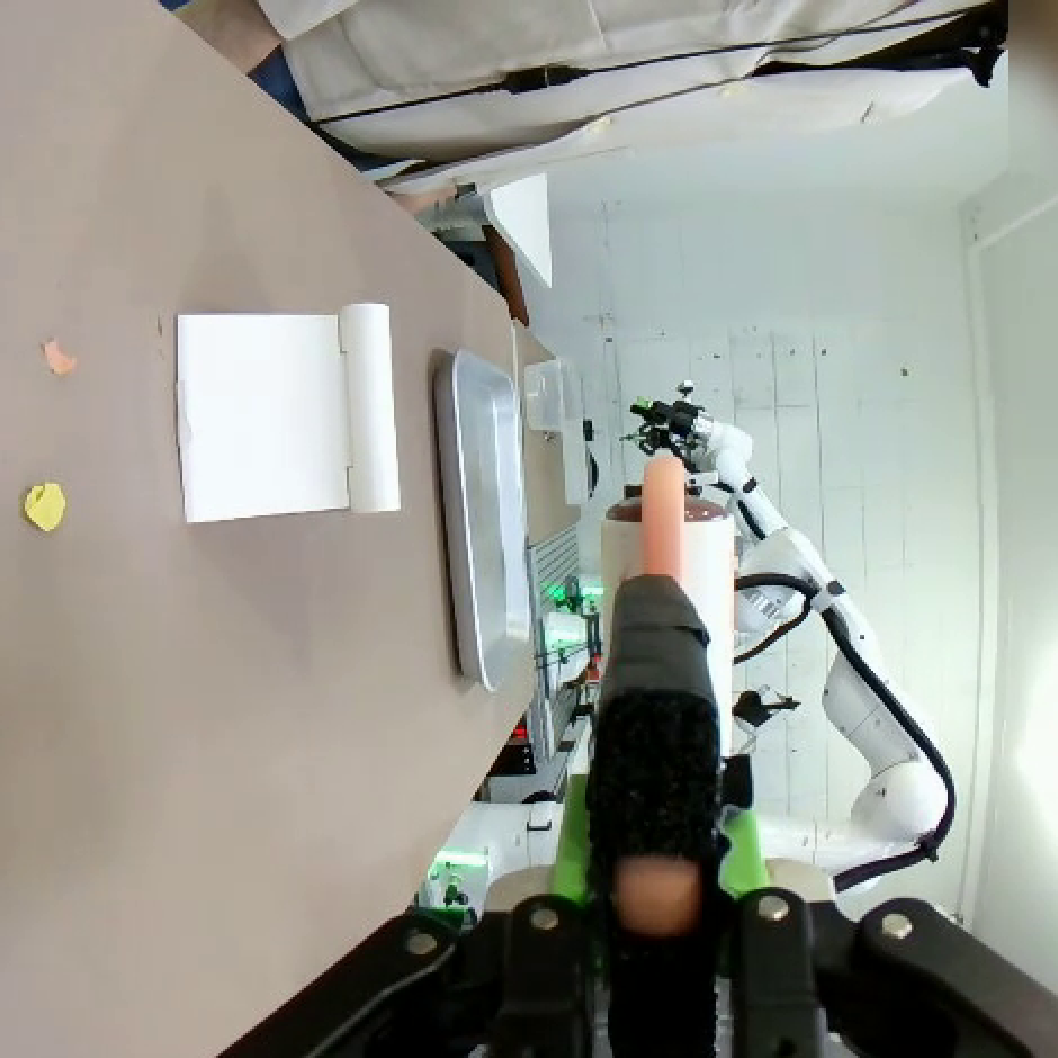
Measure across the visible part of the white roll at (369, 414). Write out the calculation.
Real size ≈ 10.7 cm
Opposite edges: (363, 304), (375, 513)
Apparent size = √((375 - 363)² + (513 - 304)²) = 209 px
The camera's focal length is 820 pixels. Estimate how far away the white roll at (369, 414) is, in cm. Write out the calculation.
Distance = focal length · real size / apparent size = 820 · 10.7 / 209 = 42.0 cm
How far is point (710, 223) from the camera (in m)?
3.783
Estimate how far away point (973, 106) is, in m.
2.542
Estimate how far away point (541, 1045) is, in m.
0.080
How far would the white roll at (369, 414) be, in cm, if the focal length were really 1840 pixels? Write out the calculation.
Distance = focal length · real size / apparent size = 1840 · 10.7 / 209 = 94.2 cm
